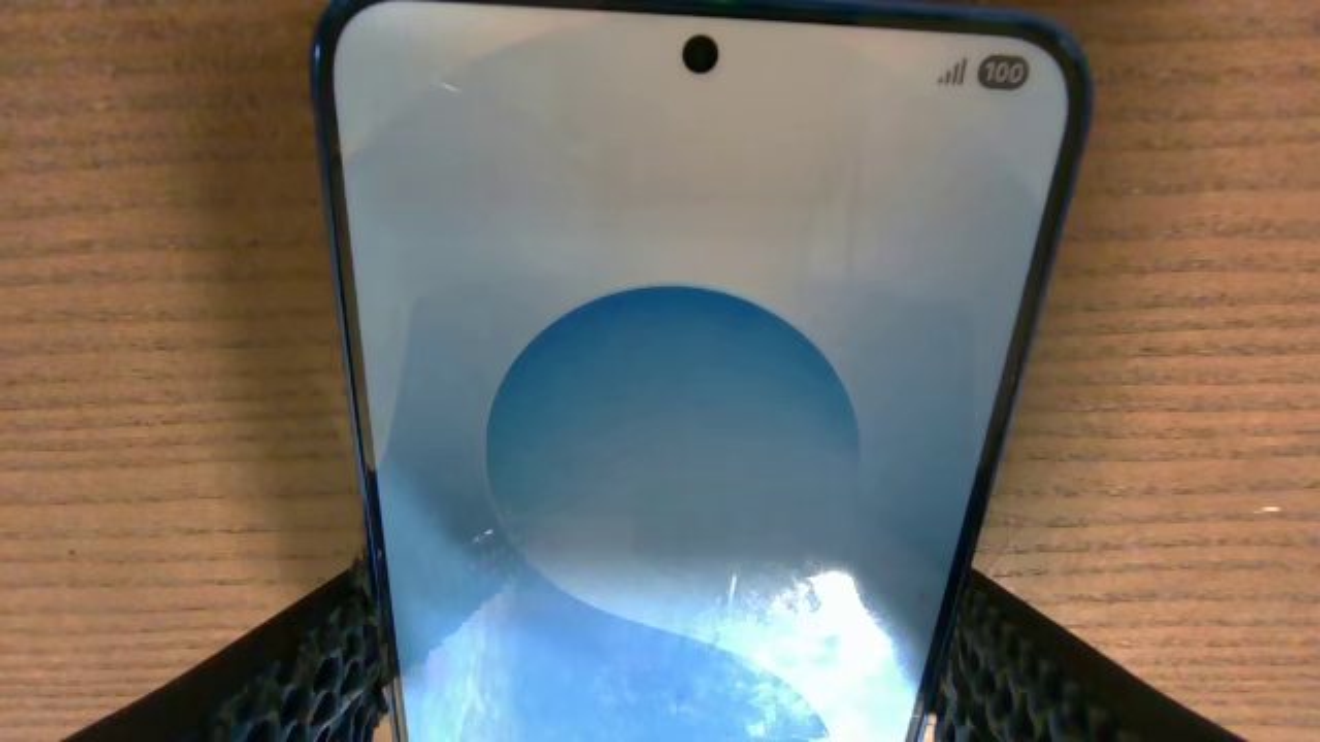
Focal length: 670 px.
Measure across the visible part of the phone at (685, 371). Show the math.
Actual span ≈ 7.7 cm
Edge pixels: (349, 371), (1019, 371)
Span in pixels = 1019 − 349 = 670 px
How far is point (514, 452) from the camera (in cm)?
8.0
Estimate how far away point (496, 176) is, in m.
0.069
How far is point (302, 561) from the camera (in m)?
0.095
